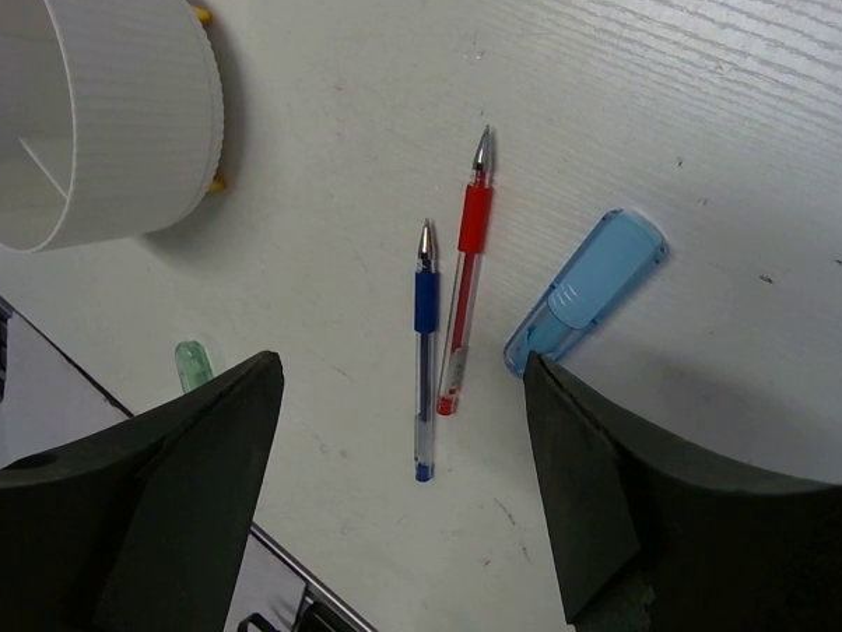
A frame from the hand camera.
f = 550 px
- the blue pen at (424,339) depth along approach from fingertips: 7.5 cm
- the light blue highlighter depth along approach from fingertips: 5.8 cm
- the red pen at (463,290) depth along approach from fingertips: 8.4 cm
